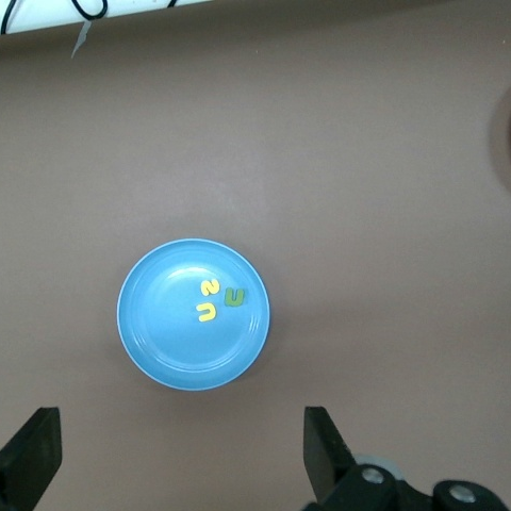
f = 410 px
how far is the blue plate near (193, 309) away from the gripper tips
About 38.9 centimeters straight-line.
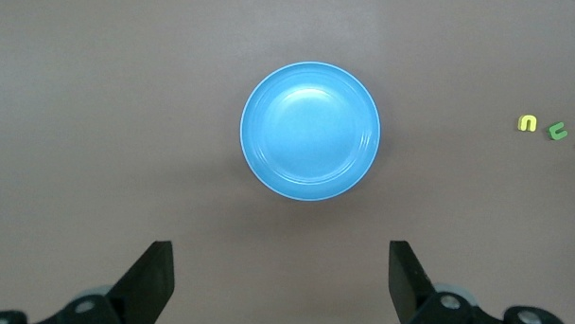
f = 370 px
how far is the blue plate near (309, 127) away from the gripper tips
About 37.4 centimeters straight-line.
